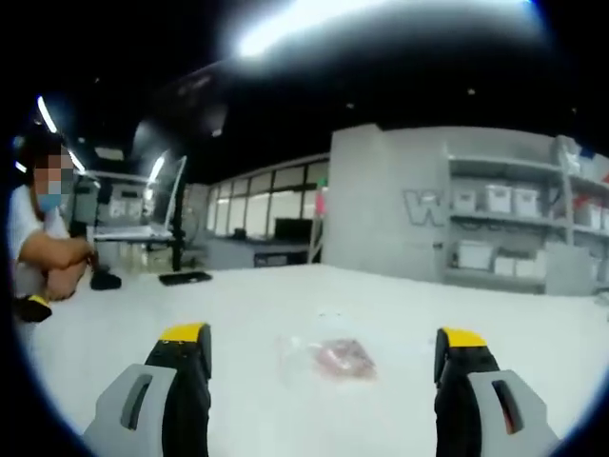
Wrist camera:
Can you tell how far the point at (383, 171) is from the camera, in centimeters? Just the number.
331.6
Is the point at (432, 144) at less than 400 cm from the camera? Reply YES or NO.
YES
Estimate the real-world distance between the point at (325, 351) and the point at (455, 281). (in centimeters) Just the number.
253.0
